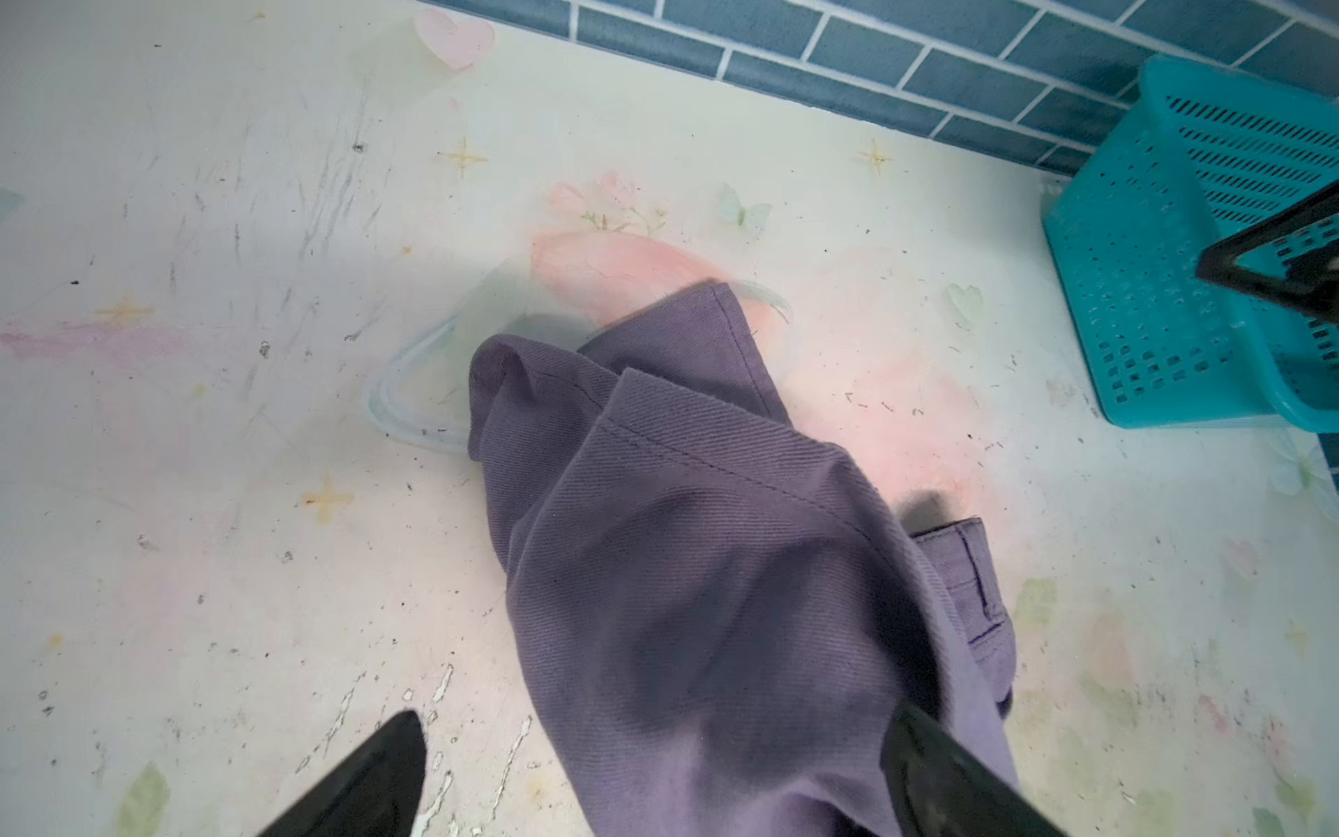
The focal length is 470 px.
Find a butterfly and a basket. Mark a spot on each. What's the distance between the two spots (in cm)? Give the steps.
Butterfly: at (741, 216), depth ≈ 34.0 cm
Basket: at (1169, 187), depth ≈ 32.0 cm
Difference in the image plane ≈ 28.9 cm
Depth difference = 34.0 - 32.0 = 2.0 cm
Total distance = sqrt(difference in the image plane^2 + depth difference^2) = sqrt(28.9^2 + 2.0^2) = 29.0 cm
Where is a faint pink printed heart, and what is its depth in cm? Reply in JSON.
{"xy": [457, 42], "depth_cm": 31.9}
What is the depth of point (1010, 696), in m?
0.28
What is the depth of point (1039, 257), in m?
0.41
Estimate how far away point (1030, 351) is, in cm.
37.8
